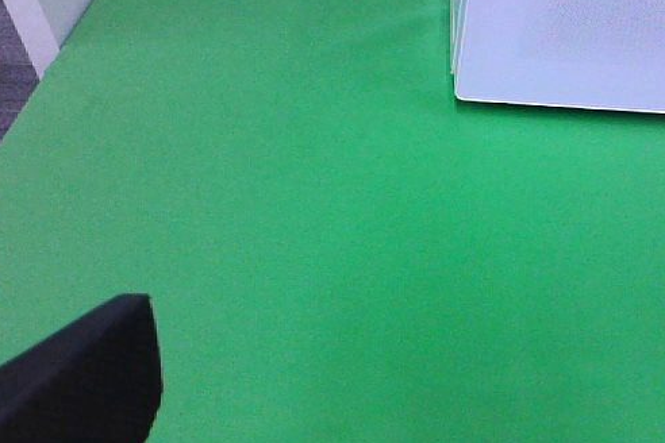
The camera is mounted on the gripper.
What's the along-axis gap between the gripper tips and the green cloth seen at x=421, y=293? 24.3 centimeters ahead.
